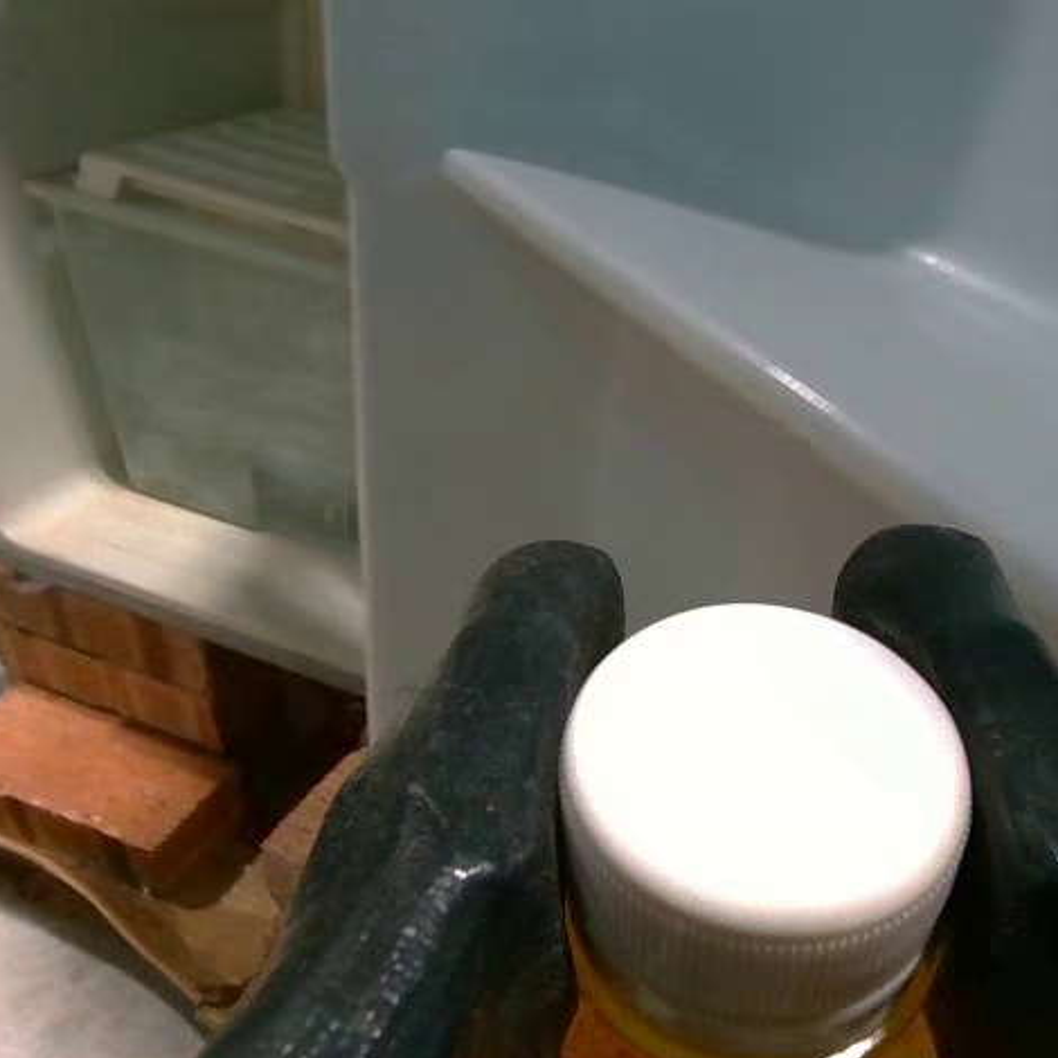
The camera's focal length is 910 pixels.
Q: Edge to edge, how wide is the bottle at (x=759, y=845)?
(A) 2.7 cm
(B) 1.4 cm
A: A
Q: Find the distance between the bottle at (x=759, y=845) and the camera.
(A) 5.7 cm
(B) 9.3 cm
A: A
